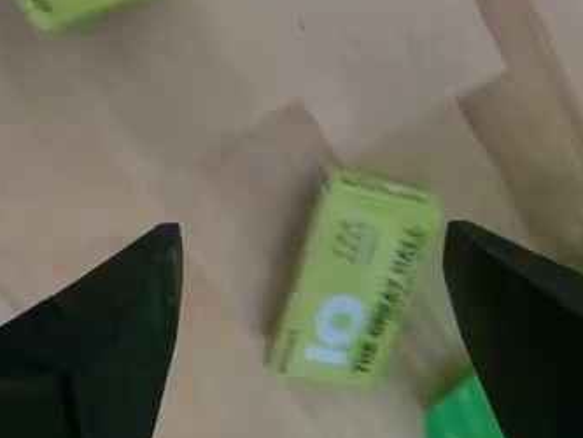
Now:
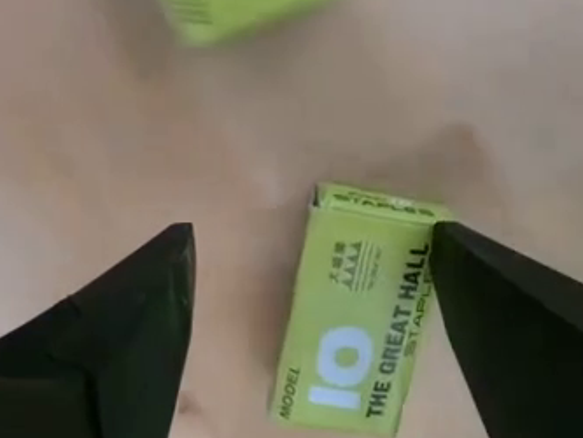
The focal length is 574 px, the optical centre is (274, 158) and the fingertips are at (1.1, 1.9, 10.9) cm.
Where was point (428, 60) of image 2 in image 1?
[259, 44]
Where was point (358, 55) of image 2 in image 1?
[198, 39]
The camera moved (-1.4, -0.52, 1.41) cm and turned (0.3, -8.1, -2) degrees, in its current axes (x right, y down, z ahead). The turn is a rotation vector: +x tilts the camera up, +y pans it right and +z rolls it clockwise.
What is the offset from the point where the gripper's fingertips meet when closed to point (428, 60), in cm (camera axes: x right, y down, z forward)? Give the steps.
In image 1: (259, 44)
Lens distortion: small
With the camera's turn undone = (259, 44) rotated by (-0.3, 8.1, 2) degrees = (344, 47)
Parallax in x = 344 - 428 = -84 px
Pixels from centre = 344 - 274 = 70 px
Depth = (focal length * move right - pixels from centre * move ahead) / parallax = (574 * (-1.4) - 70 * 1.41) / (-84) = (-803.6 - 98.7) / (-84) = -902.3 / (-84) = 10.7 cm
Right of the camera = (x - centre x) * depth / focal length = (428 - 274) * 10.7 / 574 = 2.9 cm
Down from the camera = (y - centre y) * depth / focal length = (60 - 158) * 10.7 / 574 = -1.8 cm
Offset = (right, down, depth) - fingertips = (2.9, -1.8, 10.7) - (1.1, 1.9, 10.9) = (1.8, -3.7, -0.2) cm
Is that point where the fingertips would close? no
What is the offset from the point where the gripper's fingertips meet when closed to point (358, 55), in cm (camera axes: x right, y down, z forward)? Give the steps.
In image 1: (198, 39)
Lens distortion: small
With the camera's turn undone = (198, 39) rotated by (-0.3, 8.1, 2) degrees = (284, 42)
Parallax in x = 284 - 358 = -74 px
Pixels from centre = 284 - 274 = 10 px
Depth = (focal length * move right - pixels from centre * move ahead) / parallax = (574 * (-1.4) - 10 * 1.41) / (-74) = (-803.6 - 14.1) / (-74) = -817.7 / (-74) = 11.1 cm
Right of the camera = (x - centre x) * depth / focal length = (358 - 274) * 11.1 / 574 = 1.6 cm
Down from the camera = (y - centre y) * depth / focal length = (55 - 158) * 11.1 / 574 = -2.0 cm
Offset = (right, down, depth) - fingertips = (1.6, -2.0, 11.1) - (1.1, 1.9, 10.9) = (0.5, -3.9, 0.2) cm
Is that point where the fingertips would close? no
